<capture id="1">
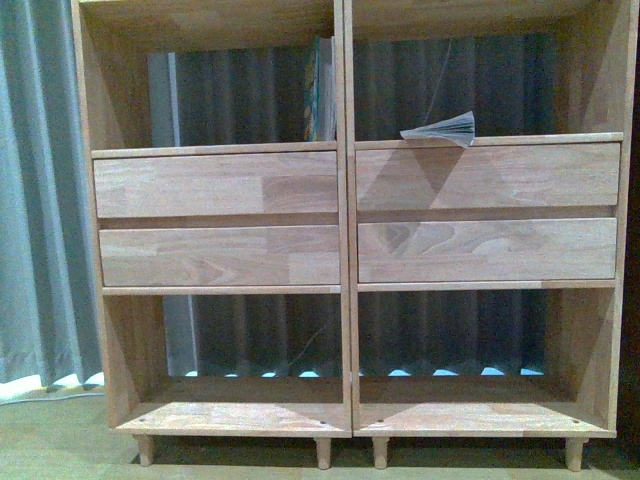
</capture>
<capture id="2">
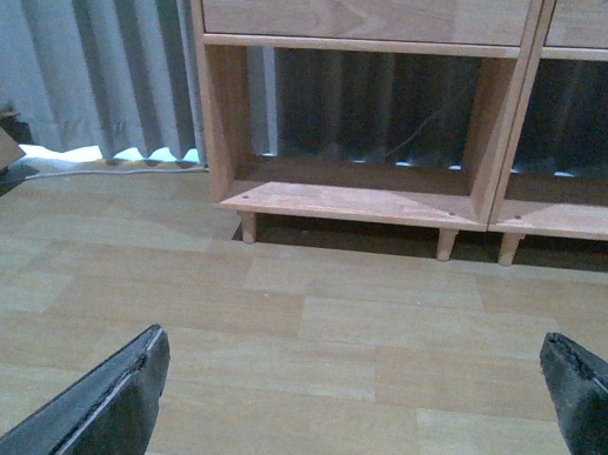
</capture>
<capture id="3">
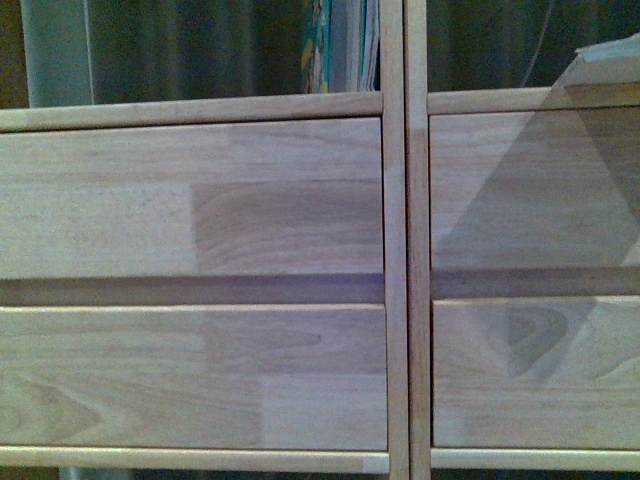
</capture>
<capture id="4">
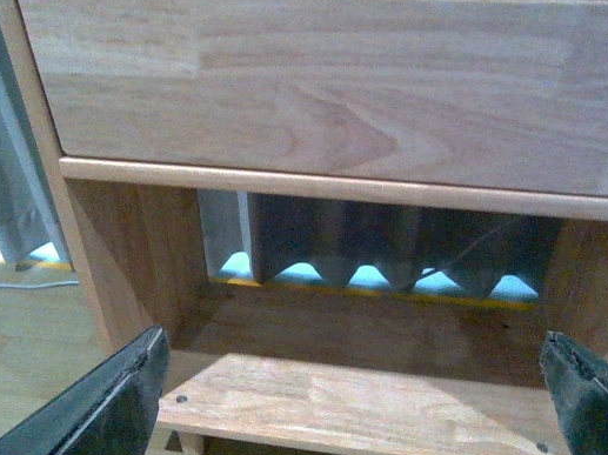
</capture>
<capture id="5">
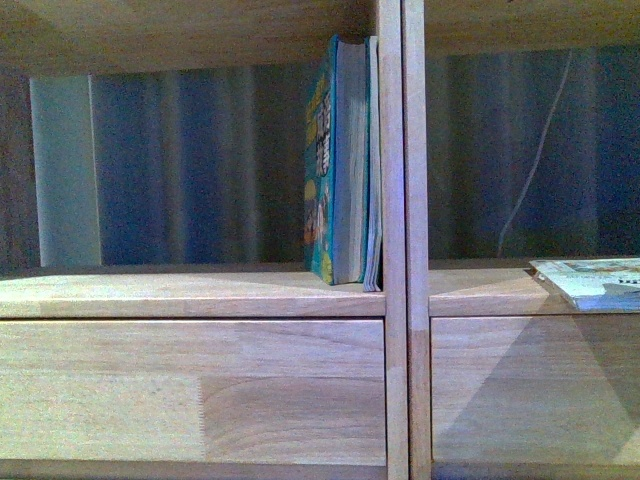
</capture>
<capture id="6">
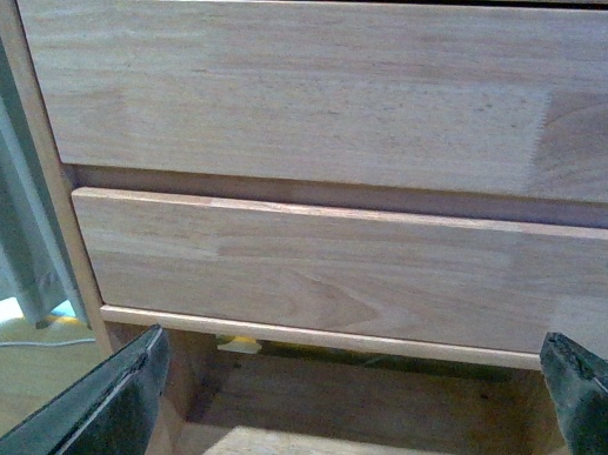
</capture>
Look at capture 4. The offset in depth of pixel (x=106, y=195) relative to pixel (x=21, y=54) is 0.108 m.
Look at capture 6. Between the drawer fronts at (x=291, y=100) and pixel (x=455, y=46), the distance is 0.117 m.
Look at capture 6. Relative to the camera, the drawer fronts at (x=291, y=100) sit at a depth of 0.345 m.
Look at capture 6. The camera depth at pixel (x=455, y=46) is 0.309 m.
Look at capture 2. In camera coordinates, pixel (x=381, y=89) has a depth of 1.153 m.
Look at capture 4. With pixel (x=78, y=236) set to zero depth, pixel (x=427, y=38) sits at -0.128 m.
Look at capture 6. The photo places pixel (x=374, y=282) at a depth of 0.413 m.
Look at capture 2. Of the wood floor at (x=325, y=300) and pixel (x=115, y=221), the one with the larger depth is pixel (x=115, y=221).
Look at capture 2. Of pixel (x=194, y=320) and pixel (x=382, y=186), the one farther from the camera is pixel (x=382, y=186).
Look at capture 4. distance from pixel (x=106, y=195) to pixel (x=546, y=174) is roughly 0.397 m
